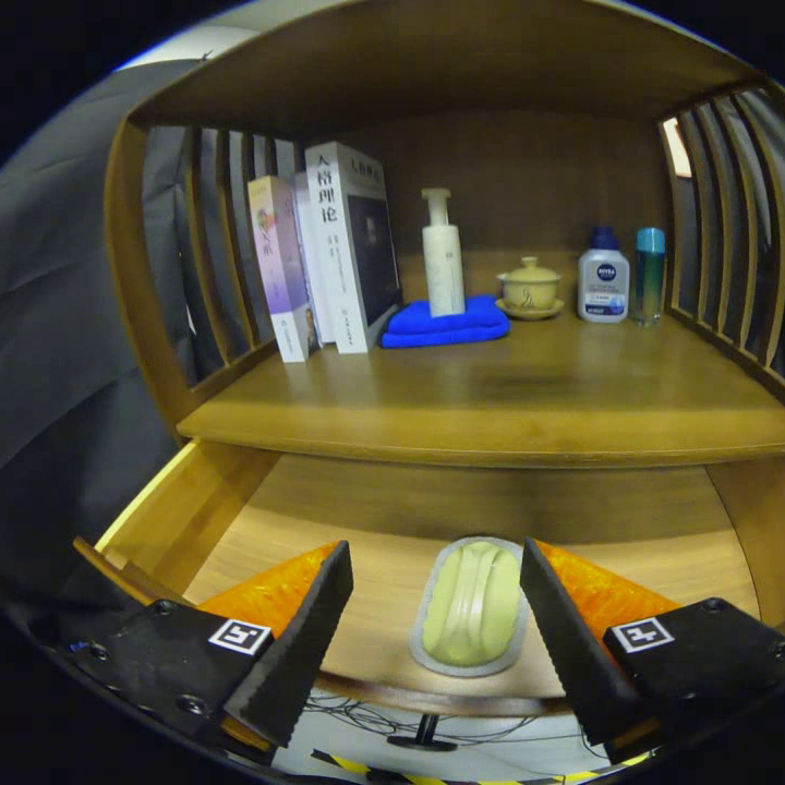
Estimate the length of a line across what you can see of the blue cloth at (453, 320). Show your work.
Actual size ≈ 12.3 cm
Edge pixels: (388, 326), (506, 316)
Size in the image = √((506 − 388)² + (326 − 316)²) = 118 px
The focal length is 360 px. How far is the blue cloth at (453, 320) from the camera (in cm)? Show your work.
Depth = focal length × actual size ÷ size in the image = 360 × 12.3 ÷ 118 = 37.5 cm
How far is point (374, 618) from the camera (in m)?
0.209
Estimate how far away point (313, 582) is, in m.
0.099
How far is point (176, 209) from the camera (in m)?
0.545
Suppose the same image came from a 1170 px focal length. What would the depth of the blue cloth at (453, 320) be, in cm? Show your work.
Depth = focal length × actual size ÷ size in the image = 1170 × 12.3 ÷ 118 = 122.0 cm
